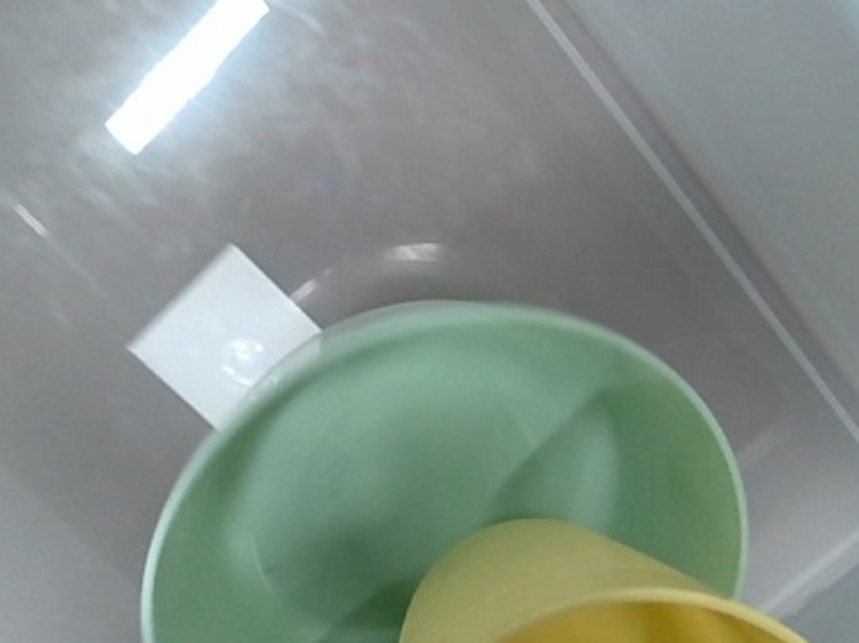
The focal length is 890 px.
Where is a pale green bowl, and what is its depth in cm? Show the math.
Pixel: (426, 425)
Endpoints: (144, 613), (696, 397)
Apparent size = sqrt((696 - 144)**2 + (613 - 397)**2) = 593 px
Physical size ~ 12.1 cm
Depth = focal length * physical size / apparent size = 890 * 12.1 / 593 = 18.2 cm
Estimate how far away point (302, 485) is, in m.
0.195
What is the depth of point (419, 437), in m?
0.195
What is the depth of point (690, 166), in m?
0.210
